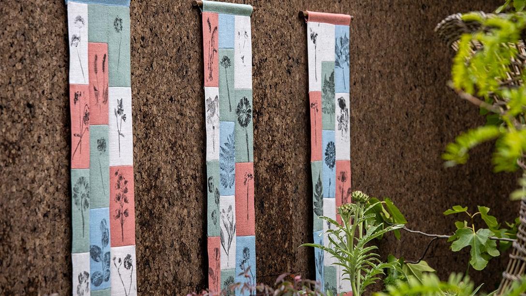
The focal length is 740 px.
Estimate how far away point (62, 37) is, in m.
2.76
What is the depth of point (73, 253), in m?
2.75
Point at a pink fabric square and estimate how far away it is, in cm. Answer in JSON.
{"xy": [80, 125], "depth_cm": 276.4}
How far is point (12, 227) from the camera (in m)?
2.66
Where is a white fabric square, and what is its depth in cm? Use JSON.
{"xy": [120, 126], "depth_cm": 284.2}
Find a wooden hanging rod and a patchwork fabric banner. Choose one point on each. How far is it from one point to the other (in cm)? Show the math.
Wooden hanging rod: at (306, 15), depth ≈ 326.0 cm
Patchwork fabric banner: at (329, 134), depth ≈ 331.1 cm
Gap in the image plane ≈ 53.3 cm
Depth gap = 331.1 − 326.0 = 5.1 cm
Total distance = √(gap in the image plane² + depth gap²) = √(53.3² + 5.1²) = 53.5 cm
